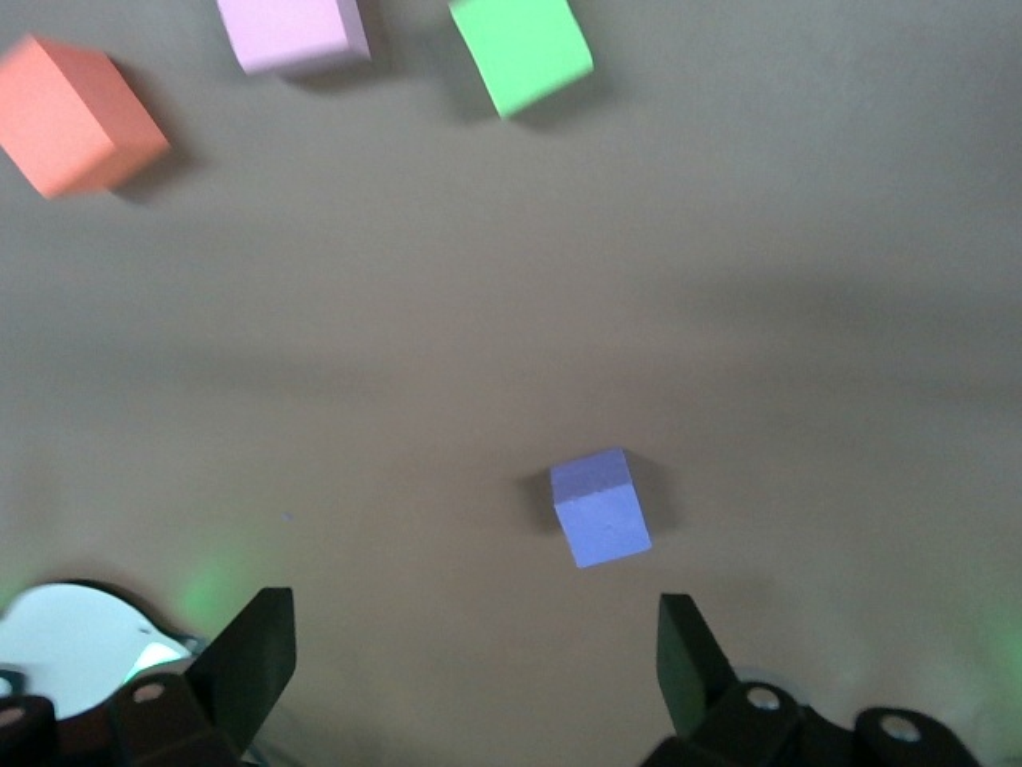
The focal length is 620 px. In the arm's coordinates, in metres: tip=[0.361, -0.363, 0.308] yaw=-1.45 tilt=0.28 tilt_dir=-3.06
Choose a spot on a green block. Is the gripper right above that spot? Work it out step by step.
Green block: pixel (527, 43)
Spot straight below the gripper: (504, 321)
Offset right in the image ≈ 0.019 m
Offset up in the image ≈ 0.173 m
Image right, in the arm's axes = (cos(yaw), sin(yaw)) = (cos(-1.45), sin(-1.45)) = (0.121, -0.993)
Image up, in the arm's axes = (-sin(yaw), cos(yaw)) = (0.993, 0.121)
Move = offset right × image right + offset up × image up = 0.019 × (0.121, -0.993) + 0.173 × (0.993, 0.121) = (0.174, 0.002) m
Target = tip + move = (0.361, -0.363) + (0.174, 0.002) = (0.535, -0.361) m
Length of the move = √(0.174² + 0.002²) = 0.174 m
Lined up (within 0.02 m)? 0.174 ≥ 0.02, so no
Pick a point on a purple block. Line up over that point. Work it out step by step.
Purple block: pixel (598, 507)
Spot straight below the gripper: (504, 321)
Offset right in the image ≈ 0.065 m
Offset up in the image ≈ -0.125 m
Image right, in the arm's axes = (cos(yaw), sin(yaw)) = (cos(-1.45), sin(-1.45)) = (0.121, -0.993)
Image up, in the arm's axes = (-sin(yaw), cos(yaw)) = (0.993, 0.121)
Move = offset right × image right + offset up × image up = 0.065 × (0.121, -0.993) + (-0.125) × (0.993, 0.121) = (-0.116, -0.080) m
Target = tip + move = (0.361, -0.363) + (-0.116, -0.080) = (0.245, -0.443) m
Length of the move = √((-0.116)² + (-0.080)²) = 0.141 m
Lined up already (within 0.02 m)? 0.141 ≥ 0.02, so no
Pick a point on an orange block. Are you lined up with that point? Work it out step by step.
Orange block: pixel (75, 128)
Spot straight below the gripper: (504, 321)
Offset right in the image ≈ -0.244 m
Offset up in the image ≈ 0.137 m
Image right, in the arm's axes = (cos(yaw), sin(yaw)) = (cos(-1.45), sin(-1.45)) = (0.121, -0.993)
Image up, in the arm's axes = (-sin(yaw), cos(yaw)) = (0.993, 0.121)
Move = offset right × image right + offset up × image up = -0.244 × (0.121, -0.993) + 0.137 × (0.993, 0.121) = (0.107, 0.259) m
Target = tip + move = (0.361, -0.363) + (0.107, 0.259) = (0.468, -0.104) m
Length of the move = √(0.107² + 0.259²) = 0.280 m
Lined up (within 0.02 m)? 0.280 ≥ 0.02, so no
